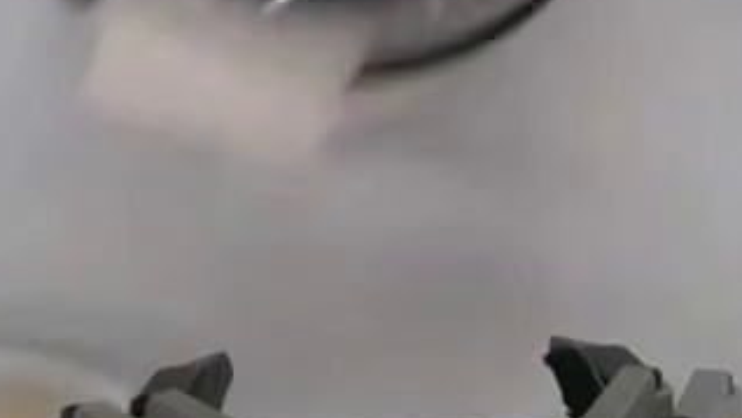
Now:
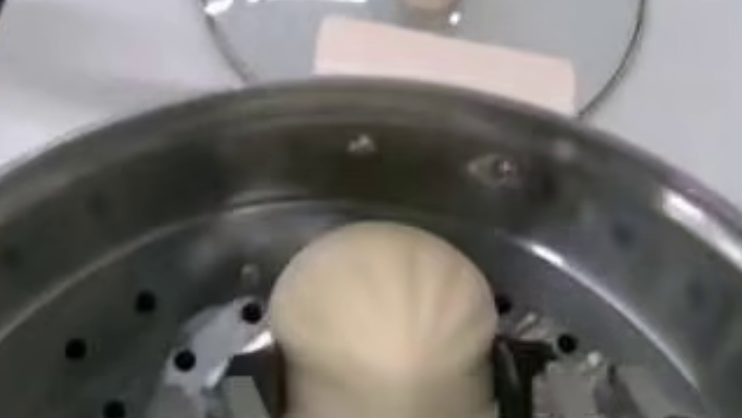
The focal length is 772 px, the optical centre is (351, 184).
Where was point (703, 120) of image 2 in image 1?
out of view
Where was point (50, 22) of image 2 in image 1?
out of view
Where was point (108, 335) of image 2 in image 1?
out of view
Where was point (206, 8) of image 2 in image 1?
out of view
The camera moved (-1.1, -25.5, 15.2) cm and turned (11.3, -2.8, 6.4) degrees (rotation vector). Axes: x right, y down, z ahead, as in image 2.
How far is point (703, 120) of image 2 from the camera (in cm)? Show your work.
Same point in image 1: out of view, so can't triangulate
Depth by eye ≈ 44.4 cm
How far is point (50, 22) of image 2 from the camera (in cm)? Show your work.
Same point in image 1: out of view, so can't triangulate
Depth by eye ≈ 44.7 cm
